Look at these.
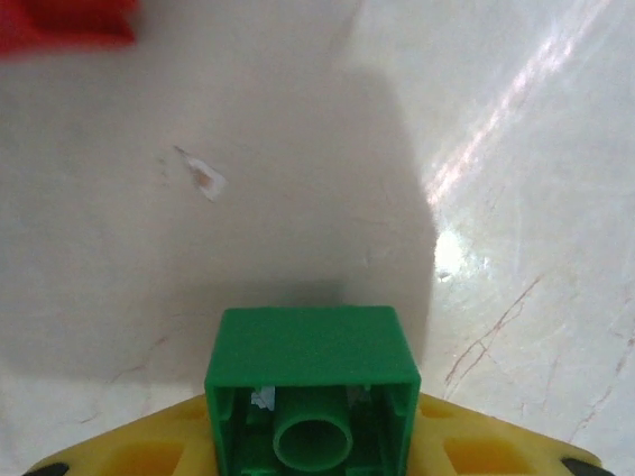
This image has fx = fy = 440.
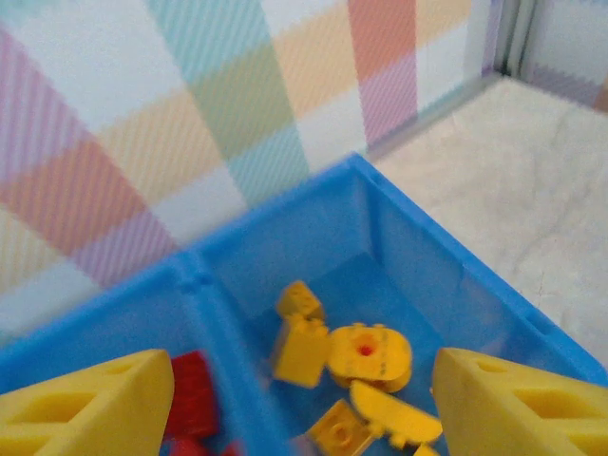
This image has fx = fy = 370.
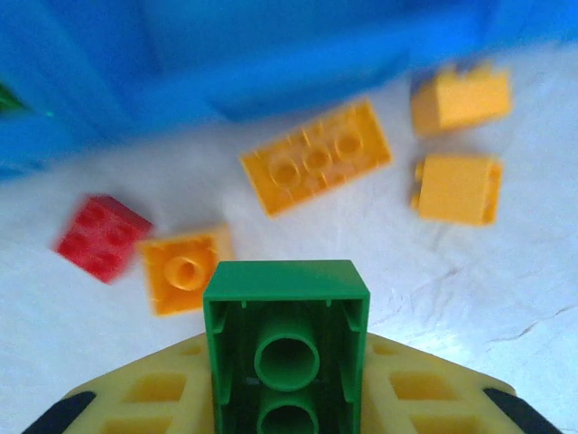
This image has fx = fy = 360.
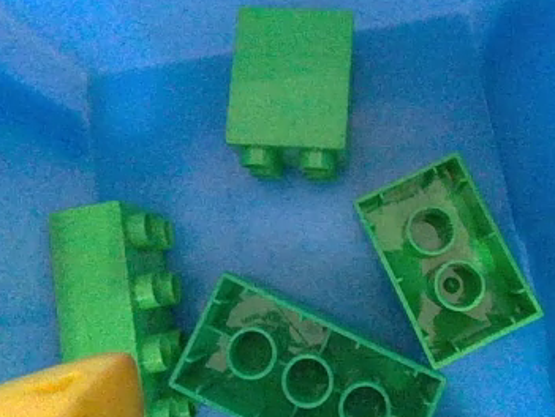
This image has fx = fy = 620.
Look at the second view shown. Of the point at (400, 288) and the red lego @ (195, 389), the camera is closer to the red lego @ (195, 389).
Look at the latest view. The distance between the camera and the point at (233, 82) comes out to 16.5 cm.
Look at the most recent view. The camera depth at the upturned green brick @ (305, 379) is 16.6 cm.
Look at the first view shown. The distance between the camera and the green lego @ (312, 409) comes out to 7.5 cm.
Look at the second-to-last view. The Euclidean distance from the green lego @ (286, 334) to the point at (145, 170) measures 14.1 cm.
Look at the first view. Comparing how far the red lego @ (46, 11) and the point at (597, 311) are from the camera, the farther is the point at (597, 311).
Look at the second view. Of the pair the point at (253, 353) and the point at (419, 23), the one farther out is the point at (419, 23).
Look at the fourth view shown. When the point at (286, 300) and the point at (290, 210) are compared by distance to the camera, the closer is the point at (286, 300).
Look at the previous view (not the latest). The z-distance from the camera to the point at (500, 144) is 18.4 cm.
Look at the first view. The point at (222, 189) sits 8.3 cm from the camera.
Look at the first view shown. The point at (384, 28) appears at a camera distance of 7.3 cm.
